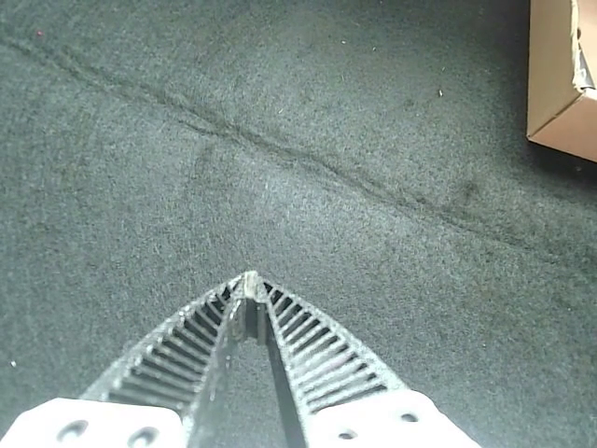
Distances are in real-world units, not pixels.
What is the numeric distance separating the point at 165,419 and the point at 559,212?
0.683 ft

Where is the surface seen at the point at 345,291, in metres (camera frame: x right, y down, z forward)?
(0.023, 0.030, 0.173)

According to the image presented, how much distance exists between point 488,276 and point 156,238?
0.144 m

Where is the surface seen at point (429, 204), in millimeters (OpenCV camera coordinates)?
(65, -7, 196)

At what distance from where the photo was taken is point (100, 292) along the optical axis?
0.519 feet

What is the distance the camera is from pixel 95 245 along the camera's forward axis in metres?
0.164

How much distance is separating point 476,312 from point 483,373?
2.5 centimetres

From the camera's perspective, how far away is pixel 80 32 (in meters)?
0.195

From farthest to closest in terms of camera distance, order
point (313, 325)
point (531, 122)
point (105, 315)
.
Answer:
point (531, 122) > point (105, 315) > point (313, 325)

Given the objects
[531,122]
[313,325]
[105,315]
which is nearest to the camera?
[313,325]

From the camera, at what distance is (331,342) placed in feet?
0.310

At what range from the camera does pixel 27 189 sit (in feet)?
0.549

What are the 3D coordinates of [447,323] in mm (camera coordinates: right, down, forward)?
(66, 43, 177)

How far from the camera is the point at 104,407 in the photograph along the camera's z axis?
72 mm

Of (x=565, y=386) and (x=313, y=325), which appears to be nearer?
(x=313, y=325)

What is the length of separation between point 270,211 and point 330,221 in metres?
0.027

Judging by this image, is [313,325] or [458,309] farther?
[458,309]

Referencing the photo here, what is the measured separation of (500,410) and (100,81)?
0.218 m

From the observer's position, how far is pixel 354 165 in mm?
197

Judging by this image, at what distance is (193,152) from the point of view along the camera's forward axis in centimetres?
18.6

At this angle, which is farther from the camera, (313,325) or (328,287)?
(328,287)

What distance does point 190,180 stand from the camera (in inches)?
7.11

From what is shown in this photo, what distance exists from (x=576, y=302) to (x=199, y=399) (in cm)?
18.4
